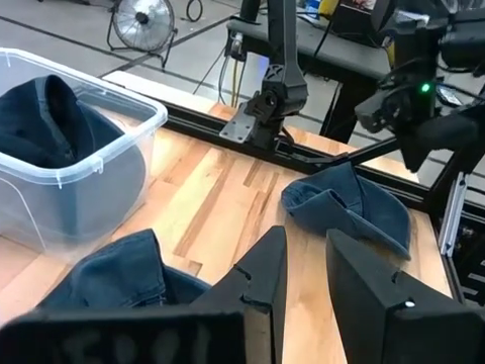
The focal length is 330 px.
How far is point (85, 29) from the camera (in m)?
3.191
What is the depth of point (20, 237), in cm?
36.7
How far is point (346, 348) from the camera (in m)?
0.085
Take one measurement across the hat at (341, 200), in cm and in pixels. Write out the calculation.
Physical size ≈ 21.6 cm
Endpoints: (288, 185), (409, 219)
Size in pixels = √((409 - 288)² + (219 - 185)²) = 126 px
